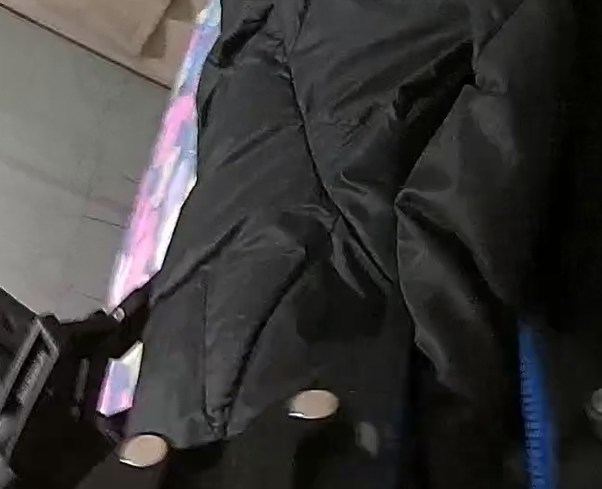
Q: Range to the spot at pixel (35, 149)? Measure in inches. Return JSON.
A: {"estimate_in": 92.8}
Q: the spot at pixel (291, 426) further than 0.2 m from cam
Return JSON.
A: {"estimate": false}
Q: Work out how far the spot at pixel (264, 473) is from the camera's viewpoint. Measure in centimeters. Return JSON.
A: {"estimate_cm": 7.2}
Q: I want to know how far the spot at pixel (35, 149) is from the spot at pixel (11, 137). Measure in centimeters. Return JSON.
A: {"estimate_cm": 13.1}
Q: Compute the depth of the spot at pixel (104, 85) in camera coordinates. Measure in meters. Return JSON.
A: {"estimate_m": 2.673}
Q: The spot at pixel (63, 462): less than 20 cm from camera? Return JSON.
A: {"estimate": false}
